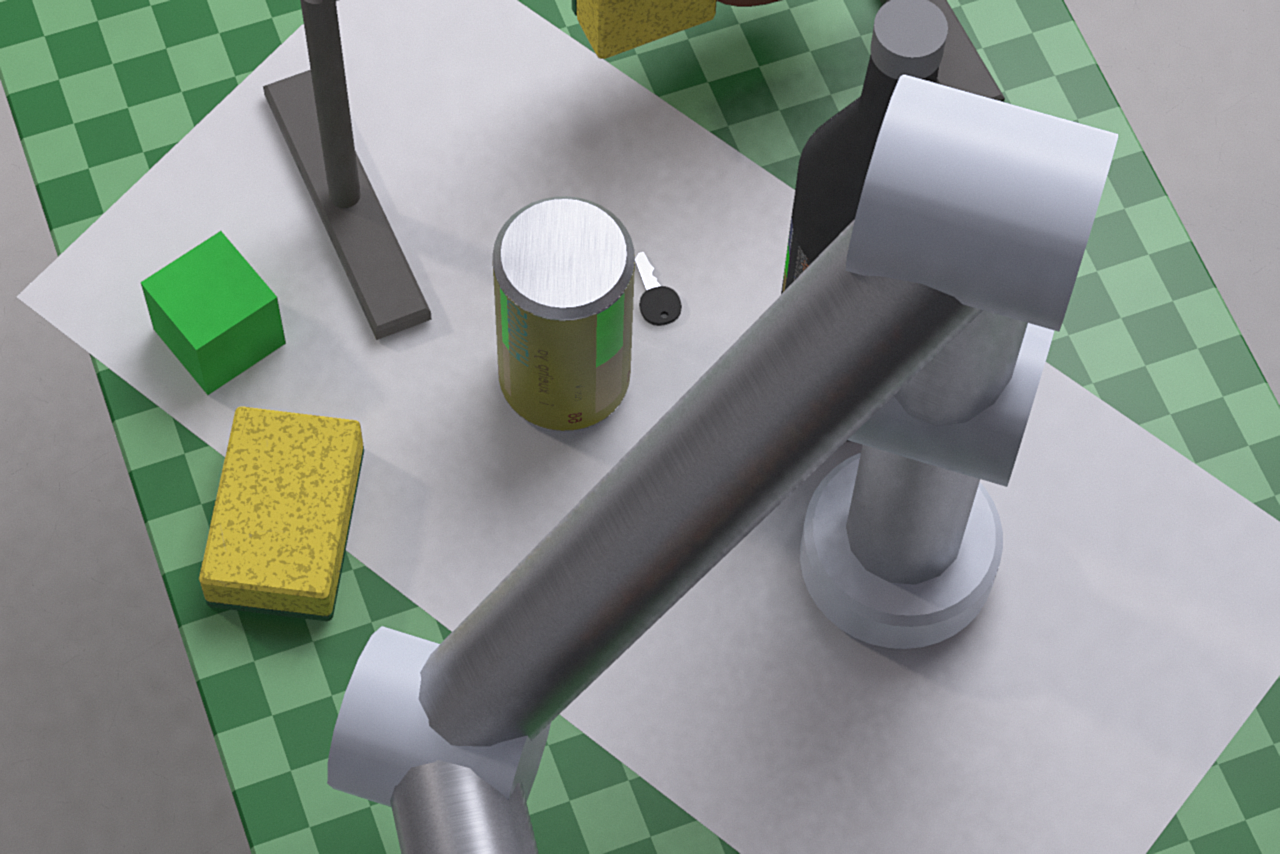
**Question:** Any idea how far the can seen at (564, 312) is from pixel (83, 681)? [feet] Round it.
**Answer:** 3 ft

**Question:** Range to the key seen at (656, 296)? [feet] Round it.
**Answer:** 5 ft

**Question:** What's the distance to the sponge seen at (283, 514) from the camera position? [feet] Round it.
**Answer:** 4 ft

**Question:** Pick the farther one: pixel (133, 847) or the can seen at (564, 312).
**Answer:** pixel (133, 847)

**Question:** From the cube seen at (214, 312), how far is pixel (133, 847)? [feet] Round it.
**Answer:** 2 ft

